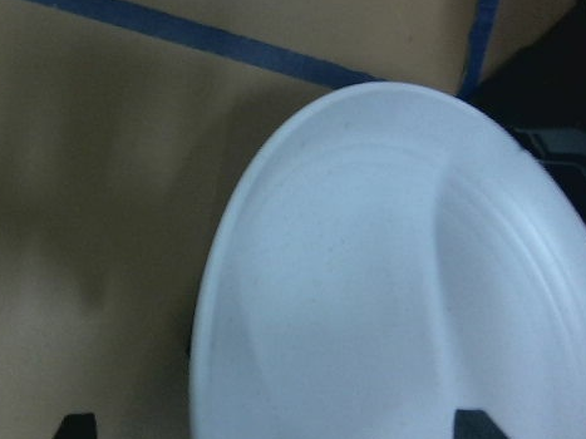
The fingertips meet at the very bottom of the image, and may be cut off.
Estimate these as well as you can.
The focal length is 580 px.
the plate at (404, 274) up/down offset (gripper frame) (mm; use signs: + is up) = 31
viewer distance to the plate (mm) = 211
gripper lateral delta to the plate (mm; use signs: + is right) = 52
